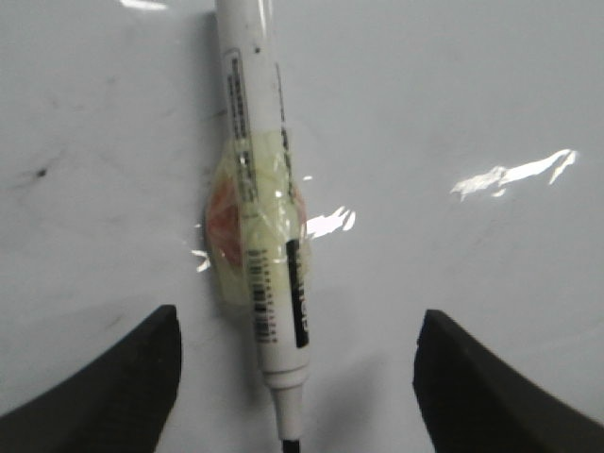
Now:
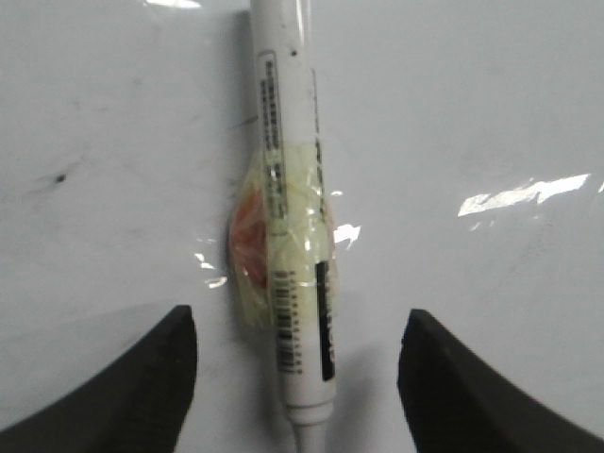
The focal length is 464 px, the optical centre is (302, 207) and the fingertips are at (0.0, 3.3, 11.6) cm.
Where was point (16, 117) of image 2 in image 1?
out of view
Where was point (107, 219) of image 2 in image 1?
[87, 209]
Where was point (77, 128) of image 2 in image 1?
[56, 125]
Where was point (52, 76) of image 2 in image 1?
[29, 78]
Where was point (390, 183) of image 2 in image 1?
[360, 168]
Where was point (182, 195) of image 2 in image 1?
[158, 185]
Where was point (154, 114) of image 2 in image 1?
[129, 110]
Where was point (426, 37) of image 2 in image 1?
[389, 28]
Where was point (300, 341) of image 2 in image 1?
[274, 313]
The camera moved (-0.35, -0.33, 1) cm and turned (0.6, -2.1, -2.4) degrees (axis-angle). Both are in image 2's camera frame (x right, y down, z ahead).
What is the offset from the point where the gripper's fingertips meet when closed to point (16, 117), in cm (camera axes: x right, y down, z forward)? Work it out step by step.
Same point in image 1: out of view, so can't triangulate
Depth ~ 11.5 cm
Right of the camera = (x - centre x) * depth / focal length = (16 - 302) * 11.5 / 464 = -7.1 cm
Down from the camera = (y - centre y) * depth / focal length = (117 - 207) * 11.5 / 464 = -2.2 cm
Offset = (right, down, depth) - fingertips = (-7.1, -2.2, 11.5) - (0.0, 3.3, 11.6) = (-7.1, -5.5, -0.1) cm
Between the fingers? no
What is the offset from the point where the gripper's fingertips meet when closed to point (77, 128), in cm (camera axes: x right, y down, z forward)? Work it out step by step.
Same point in image 1: (56, 125)
Lens distortion: small
With the camera's turn undone = (56, 125) rotated by (-0.6, 2.1, 2.4) degrees = (81, 122)
Shift in y = 122 - 128 = -6 px, too small to triangulate
Depth ~ 11.9 cm
Right of the camera = (x - centre x) * depth / focal length = (77 - 302) * 11.9 / 464 = -5.8 cm
Down from the camera = (y - centre y) * depth / focal length = (128 - 207) * 11.9 / 464 = -2.0 cm
Offset = (right, down, depth) - fingertips = (-5.8, -2.0, 11.9) - (0.0, 3.3, 11.6) = (-5.8, -5.3, 0.3) cm
Between the fingers? no
